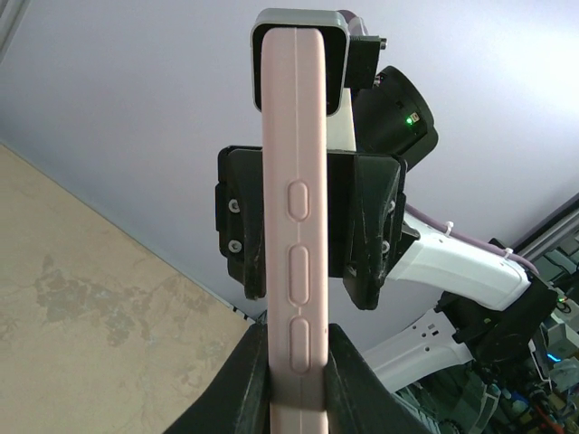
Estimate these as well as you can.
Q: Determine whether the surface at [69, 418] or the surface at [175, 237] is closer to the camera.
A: Pretty sure it's the surface at [69, 418].
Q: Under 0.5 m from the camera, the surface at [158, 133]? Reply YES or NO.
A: NO
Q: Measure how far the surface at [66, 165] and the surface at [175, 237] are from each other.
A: Roughly 0.258 m in a straight line.
